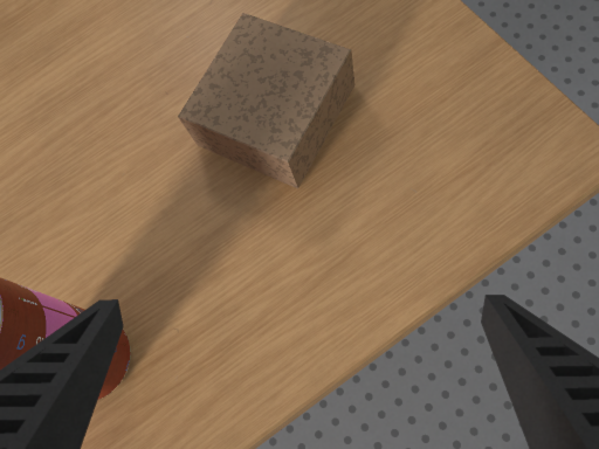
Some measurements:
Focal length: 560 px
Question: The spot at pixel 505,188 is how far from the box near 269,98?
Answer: 159 mm

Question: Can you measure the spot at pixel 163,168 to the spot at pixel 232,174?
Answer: 51 mm

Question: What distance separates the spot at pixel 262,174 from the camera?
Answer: 383 mm

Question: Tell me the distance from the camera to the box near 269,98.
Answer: 353 mm

